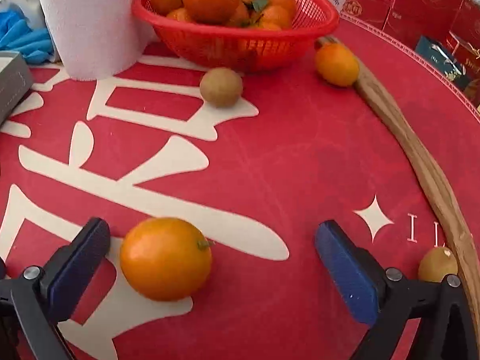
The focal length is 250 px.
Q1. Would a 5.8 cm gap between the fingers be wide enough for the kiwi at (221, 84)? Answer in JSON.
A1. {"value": true}

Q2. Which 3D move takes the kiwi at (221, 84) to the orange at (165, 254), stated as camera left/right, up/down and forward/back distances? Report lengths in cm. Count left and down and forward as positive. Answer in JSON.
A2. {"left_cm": 2.2, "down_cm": 7.5, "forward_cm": -6.5}

